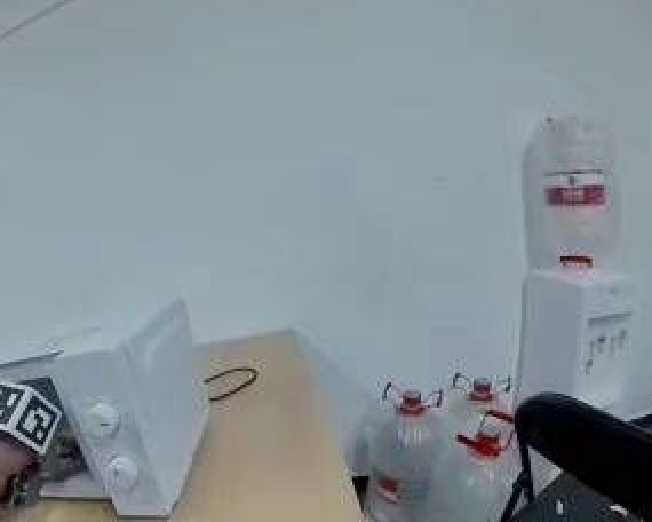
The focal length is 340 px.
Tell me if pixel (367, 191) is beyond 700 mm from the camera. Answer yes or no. yes
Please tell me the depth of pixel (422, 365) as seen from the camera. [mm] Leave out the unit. 1252
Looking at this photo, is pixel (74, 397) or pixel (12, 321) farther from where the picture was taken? pixel (12, 321)
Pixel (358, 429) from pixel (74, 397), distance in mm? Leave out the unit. 1118
